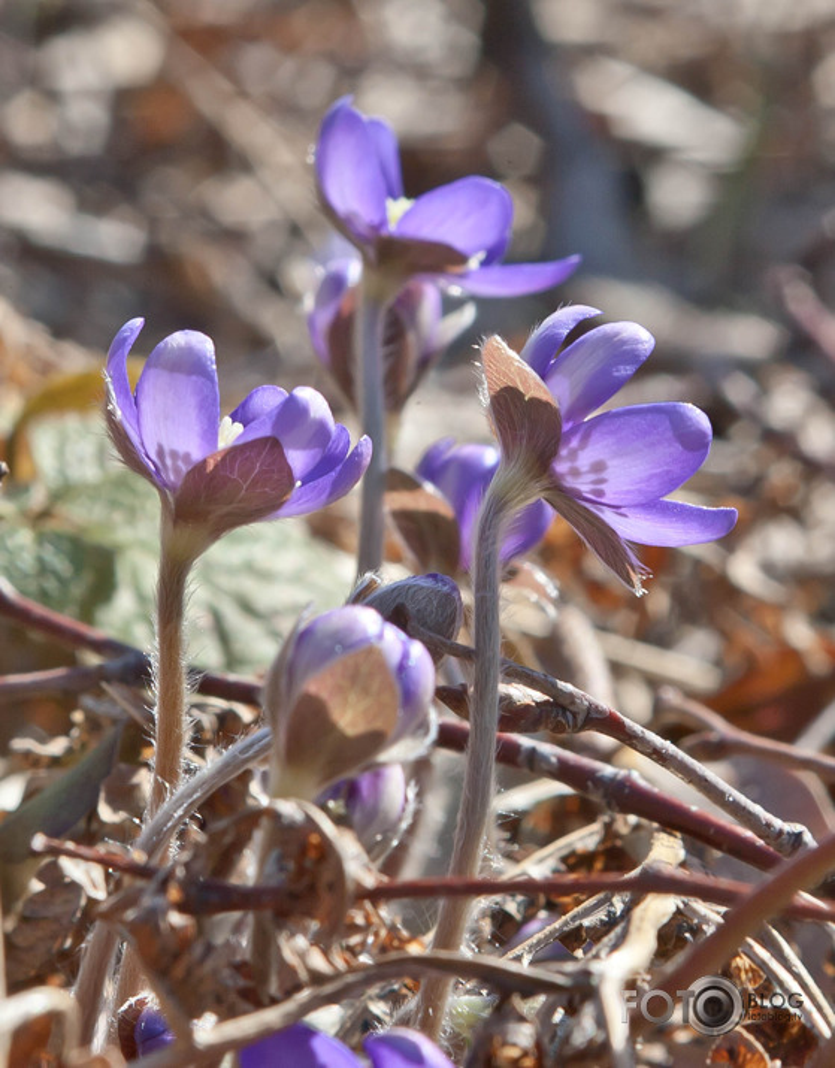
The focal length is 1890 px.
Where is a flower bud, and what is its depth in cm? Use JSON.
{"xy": [345, 699], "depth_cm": 15.5}
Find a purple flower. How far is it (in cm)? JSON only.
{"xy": [605, 444], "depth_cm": 17.5}
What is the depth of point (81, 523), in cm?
27.3
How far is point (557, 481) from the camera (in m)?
0.18
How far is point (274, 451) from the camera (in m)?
0.17
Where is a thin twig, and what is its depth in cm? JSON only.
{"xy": [640, 743], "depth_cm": 18.2}
